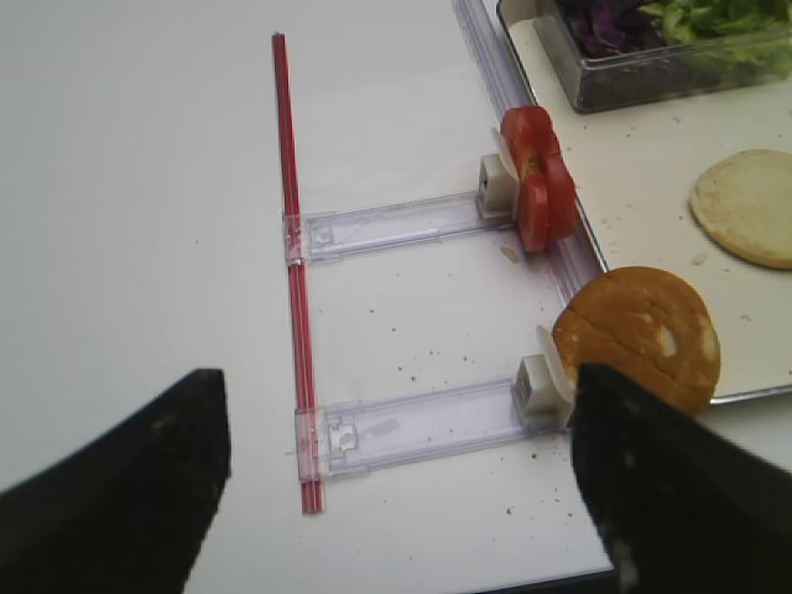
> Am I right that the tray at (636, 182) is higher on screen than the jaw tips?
Yes
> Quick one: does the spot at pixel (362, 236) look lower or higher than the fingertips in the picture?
Higher
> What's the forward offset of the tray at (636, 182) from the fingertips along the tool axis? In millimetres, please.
301mm
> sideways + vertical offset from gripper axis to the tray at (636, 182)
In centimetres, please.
Right: 16.4cm; down: 2.6cm
